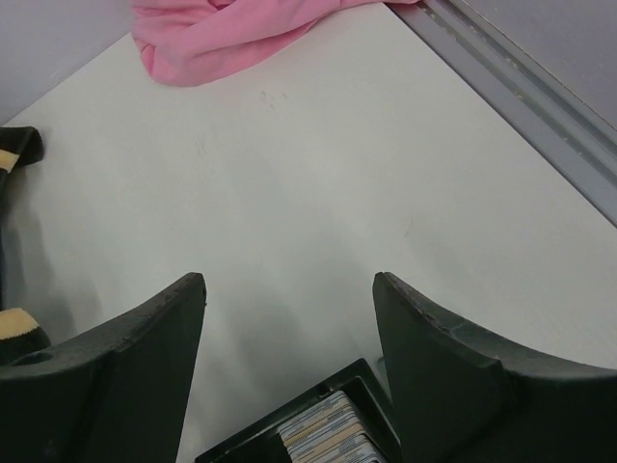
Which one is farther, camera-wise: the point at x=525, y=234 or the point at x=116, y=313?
That's the point at x=116, y=313.

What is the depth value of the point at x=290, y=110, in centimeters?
45.7 cm or so.

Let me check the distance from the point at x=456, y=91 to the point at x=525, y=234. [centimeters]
Best guess: 15.6 cm.

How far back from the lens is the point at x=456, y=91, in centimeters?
I'd say 41.3 cm.

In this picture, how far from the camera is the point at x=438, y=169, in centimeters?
Maybe 39.3 cm.

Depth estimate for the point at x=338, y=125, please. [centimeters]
The camera is 43.5 cm from the point at x=338, y=125.

